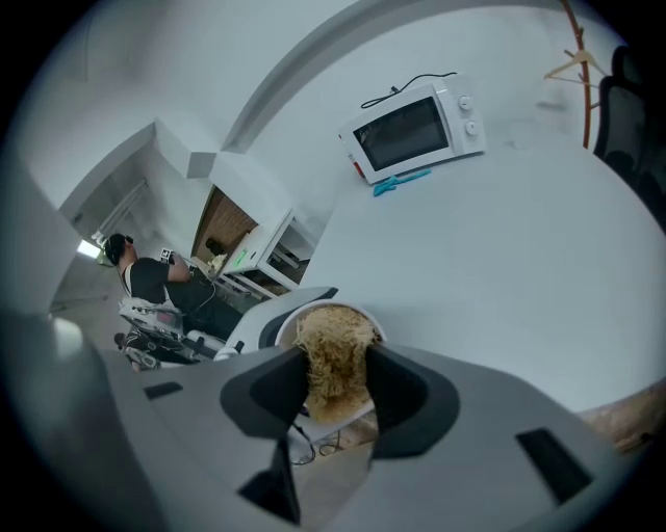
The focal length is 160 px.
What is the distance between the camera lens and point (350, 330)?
0.11 metres

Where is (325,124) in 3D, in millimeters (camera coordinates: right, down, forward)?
(-73, -839, 760)

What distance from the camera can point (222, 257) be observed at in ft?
5.90

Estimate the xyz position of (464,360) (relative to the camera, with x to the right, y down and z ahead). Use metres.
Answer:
(0.172, 0.131, 0.157)

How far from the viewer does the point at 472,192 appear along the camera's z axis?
0.29 meters

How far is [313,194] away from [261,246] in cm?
60.3

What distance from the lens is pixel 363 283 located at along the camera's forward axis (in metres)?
0.34

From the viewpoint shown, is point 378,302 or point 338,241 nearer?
point 378,302

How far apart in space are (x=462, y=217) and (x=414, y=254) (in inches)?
5.40

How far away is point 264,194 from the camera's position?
1.22 m

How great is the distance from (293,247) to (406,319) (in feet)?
5.52

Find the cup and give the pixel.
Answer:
(312, 312)

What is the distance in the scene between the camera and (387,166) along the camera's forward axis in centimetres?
48.5

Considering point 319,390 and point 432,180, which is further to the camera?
point 432,180

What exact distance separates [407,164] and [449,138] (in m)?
0.16

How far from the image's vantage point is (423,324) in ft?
0.73

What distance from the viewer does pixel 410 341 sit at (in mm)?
218

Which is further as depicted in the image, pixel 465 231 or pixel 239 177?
pixel 239 177
